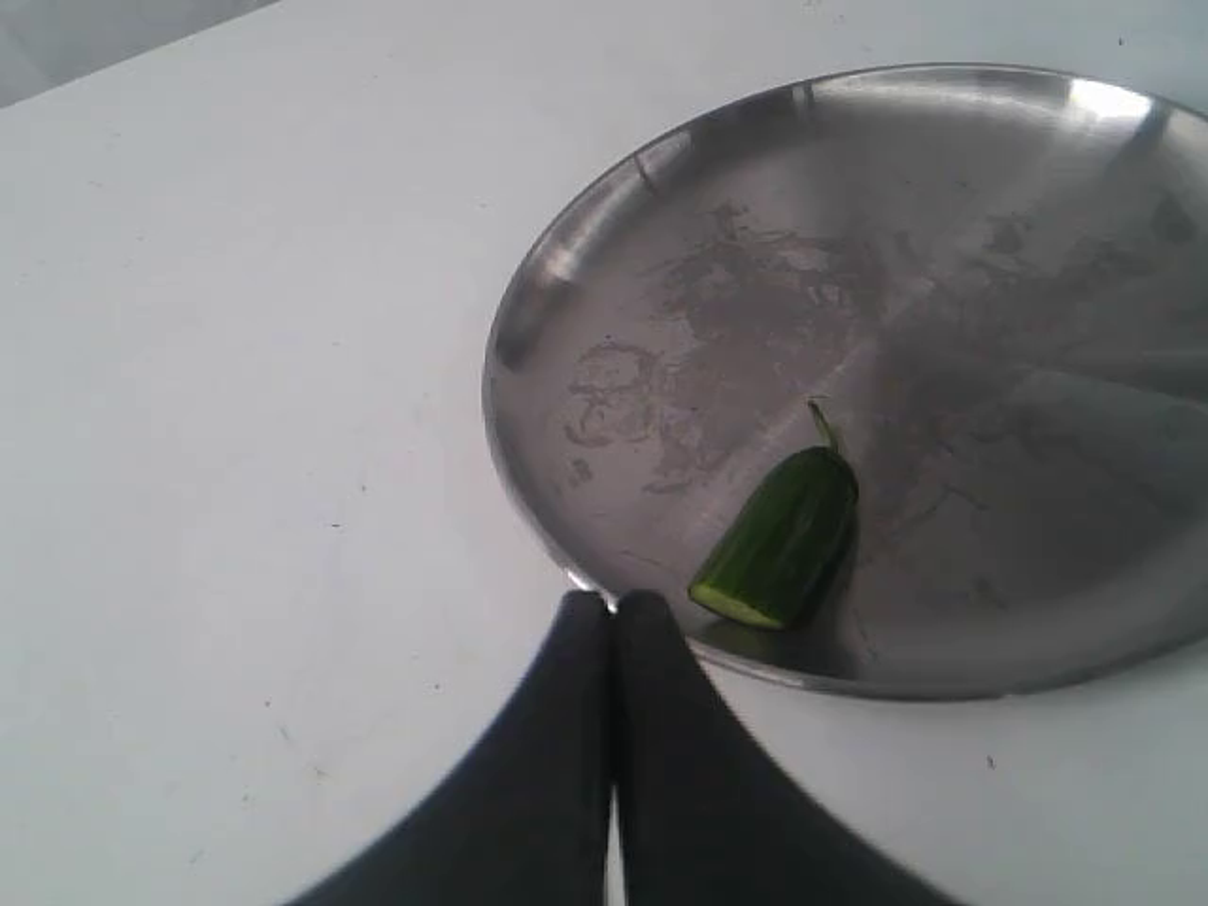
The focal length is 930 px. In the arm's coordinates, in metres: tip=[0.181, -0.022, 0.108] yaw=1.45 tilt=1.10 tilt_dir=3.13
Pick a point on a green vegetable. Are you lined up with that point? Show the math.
Green vegetable: pixel (757, 580)
Going straight down, the gripper lands at: (711, 887)
Error right in the picture ~ 0.019 m
Error up in the picture ~ 0.053 m
Picture right, in the arm's axes = (cos(yaw), sin(yaw)) = (cos(1.45), sin(1.45)) = (0.121, 0.993)
Picture up, in the arm's axes = (-sin(yaw), cos(yaw)) = (-0.993, 0.121)
Move = error right * picture right + error up * picture up = 0.019 * (0.121, 0.993) + 0.053 * (-0.993, 0.121) = (-0.050, 0.025) m
Target = tip + move = (0.181, -0.022) + (-0.050, 0.025) = (0.131, 0.003) m
Distance to move = sqrt((-0.050)**2 + 0.025**2) = 0.056 m
Lined up (within 0.02 m)? 0.056 >= 0.02, so no
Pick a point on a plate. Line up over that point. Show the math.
Plate: pixel (957, 253)
Going straight down, the gripper lands at: (711, 887)
Error right in the picture ~ 0.094 m
Error up in the picture ~ 0.182 m
Picture right, in the arm's axes = (cos(yaw), sin(yaw)) = (cos(1.45), sin(1.45)) = (0.121, 0.993)
Picture up, in the arm's axes = (-sin(yaw), cos(yaw)) = (-0.993, 0.121)
Move = error right * picture right + error up * picture up = 0.094 * (0.121, 0.993) + 0.182 * (-0.993, 0.121) = (-0.169, 0.115) m
Target = tip + move = (0.181, -0.022) + (-0.169, 0.115) = (0.012, 0.093) m
Distance to move = sqrt((-0.169)**2 + 0.115**2) = 0.204 m
Lined up already (within 0.02 m)? 0.204 >= 0.02, so no
